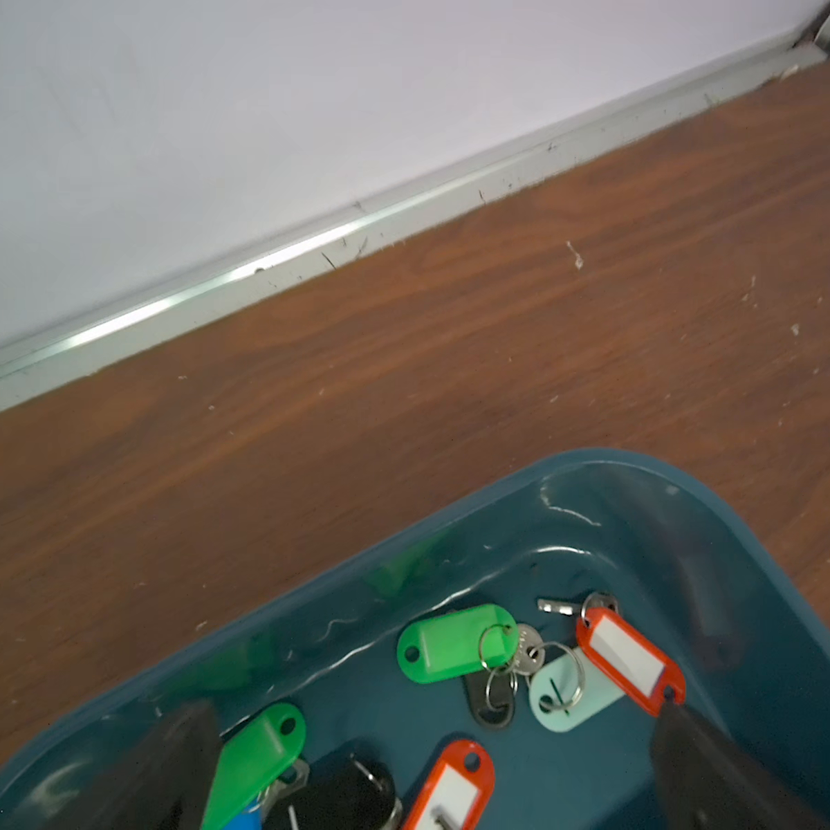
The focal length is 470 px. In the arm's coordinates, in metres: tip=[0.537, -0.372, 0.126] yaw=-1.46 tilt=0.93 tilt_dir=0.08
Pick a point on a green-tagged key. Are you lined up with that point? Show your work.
Green-tagged key: pixel (440, 644)
Going straight down, the gripper lands at: (417, 705)
Gap right in the picture: about 0.009 m
Gap up in the picture: about 0.020 m
Picture right, in the arm's axes = (cos(yaw), sin(yaw)) = (cos(-1.46), sin(-1.46)) = (0.111, -0.994)
Picture up, in the arm's axes = (-sin(yaw), cos(yaw)) = (0.994, 0.111)
Move = gap right * picture right + gap up * picture up = 0.009 * (0.111, -0.994) + 0.020 * (0.994, 0.111) = (0.021, -0.007) m
Target = tip + move = (0.537, -0.372) + (0.021, -0.007) = (0.558, -0.379) m
Length of the move = sqrt(0.021^2 + (-0.007)^2) = 0.022 m
Lined up (within 0.02 m)? 0.022 >= 0.02, so no
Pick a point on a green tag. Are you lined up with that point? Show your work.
Green tag: pixel (265, 748)
Going straight down, the gripper lands at: (417, 705)
Gap right in the picture: about -0.056 m
Gap up in the picture: about -0.012 m
Picture right, in the arm's axes = (cos(yaw), sin(yaw)) = (cos(-1.46), sin(-1.46)) = (0.111, -0.994)
Picture up, in the arm's axes = (-sin(yaw), cos(yaw)) = (0.994, 0.111)
Move = gap right * picture right + gap up * picture up = -0.056 * (0.111, -0.994) + (-0.012) * (0.994, 0.111) = (-0.018, 0.054) m
Target = tip + move = (0.537, -0.372) + (-0.018, 0.054) = (0.519, -0.318) m
Length of the move = sqrt((-0.018)^2 + 0.054^2) = 0.057 m
Lined up (within 0.02 m)? 0.057 >= 0.02, so no
